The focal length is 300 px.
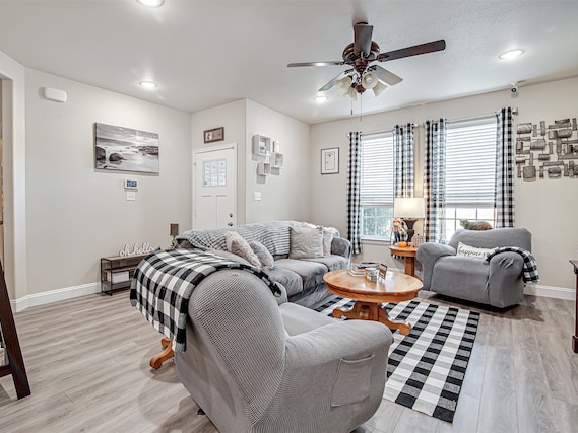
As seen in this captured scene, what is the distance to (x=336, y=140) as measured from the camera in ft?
18.2

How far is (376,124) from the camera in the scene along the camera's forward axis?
16.9 feet

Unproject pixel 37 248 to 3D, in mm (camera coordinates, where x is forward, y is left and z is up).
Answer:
(3321, 2884, -373)

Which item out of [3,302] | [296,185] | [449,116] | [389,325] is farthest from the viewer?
[296,185]

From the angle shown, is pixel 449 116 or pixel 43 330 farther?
pixel 449 116

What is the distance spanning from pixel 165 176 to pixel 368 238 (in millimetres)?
3508

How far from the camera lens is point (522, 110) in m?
4.08

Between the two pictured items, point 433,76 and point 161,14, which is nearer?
point 161,14

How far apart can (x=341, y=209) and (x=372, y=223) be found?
1.93ft

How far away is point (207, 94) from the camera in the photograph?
4143 millimetres

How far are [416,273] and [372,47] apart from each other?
3461 millimetres

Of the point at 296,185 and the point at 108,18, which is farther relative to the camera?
the point at 296,185

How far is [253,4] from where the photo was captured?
7.45 feet

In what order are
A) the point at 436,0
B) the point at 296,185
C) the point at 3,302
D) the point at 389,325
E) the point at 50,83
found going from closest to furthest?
the point at 3,302 < the point at 436,0 < the point at 389,325 < the point at 50,83 < the point at 296,185

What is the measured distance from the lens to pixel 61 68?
3245 mm

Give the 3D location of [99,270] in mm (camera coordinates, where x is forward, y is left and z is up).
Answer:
(3868, 2510, -712)

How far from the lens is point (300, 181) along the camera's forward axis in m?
5.60

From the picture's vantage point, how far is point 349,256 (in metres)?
4.35

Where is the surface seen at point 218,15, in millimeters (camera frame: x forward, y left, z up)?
(2391, 564, 1607)

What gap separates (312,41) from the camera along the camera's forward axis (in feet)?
9.19

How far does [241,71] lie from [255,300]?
312 cm

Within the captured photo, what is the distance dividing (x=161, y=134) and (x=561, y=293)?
5828 millimetres

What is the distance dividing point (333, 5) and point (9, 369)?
3262 millimetres
